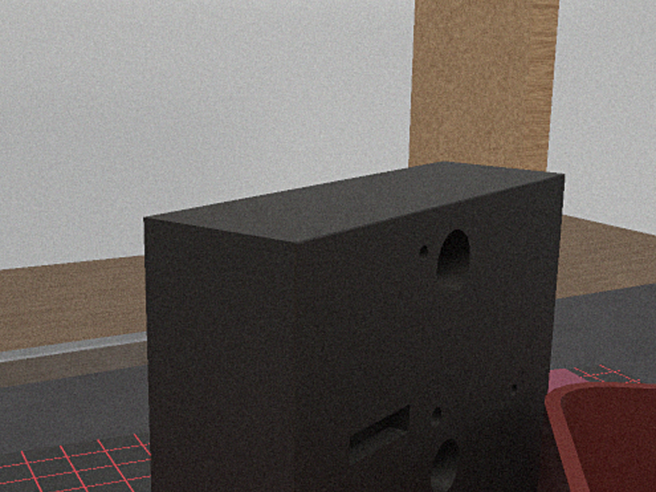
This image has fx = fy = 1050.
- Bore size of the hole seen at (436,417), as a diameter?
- 0.9 centimetres
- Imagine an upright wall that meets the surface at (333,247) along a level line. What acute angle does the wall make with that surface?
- 0°
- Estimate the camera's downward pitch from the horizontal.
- 12°
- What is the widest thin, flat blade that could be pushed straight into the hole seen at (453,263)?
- 2.7 centimetres
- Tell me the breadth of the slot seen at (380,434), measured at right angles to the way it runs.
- 1.1 centimetres
